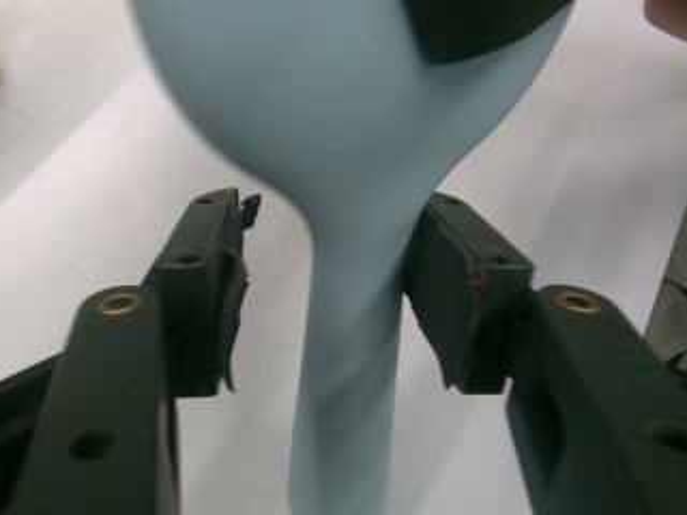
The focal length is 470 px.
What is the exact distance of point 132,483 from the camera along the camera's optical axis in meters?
0.046

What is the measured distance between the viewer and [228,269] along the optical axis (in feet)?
0.309

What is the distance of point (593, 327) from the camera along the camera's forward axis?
7.4 centimetres

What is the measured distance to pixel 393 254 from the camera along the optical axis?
98 mm

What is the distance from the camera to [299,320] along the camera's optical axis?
7.35 inches

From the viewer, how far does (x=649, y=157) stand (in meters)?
0.237

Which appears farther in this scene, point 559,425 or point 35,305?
point 35,305

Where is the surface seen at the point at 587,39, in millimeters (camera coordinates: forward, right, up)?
(266, 132, 119)

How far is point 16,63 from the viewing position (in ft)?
0.728

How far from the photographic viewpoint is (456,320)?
87 mm

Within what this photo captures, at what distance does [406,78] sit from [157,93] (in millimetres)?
187

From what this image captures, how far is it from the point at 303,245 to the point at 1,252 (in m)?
0.128

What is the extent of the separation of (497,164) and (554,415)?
0.171 m

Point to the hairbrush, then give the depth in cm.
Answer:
(351,129), 8.0 cm

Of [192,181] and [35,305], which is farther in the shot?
[192,181]

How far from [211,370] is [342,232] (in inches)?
1.39

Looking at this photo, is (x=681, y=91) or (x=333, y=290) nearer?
(x=333, y=290)

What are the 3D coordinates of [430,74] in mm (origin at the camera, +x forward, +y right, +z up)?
(76, 14, 29)
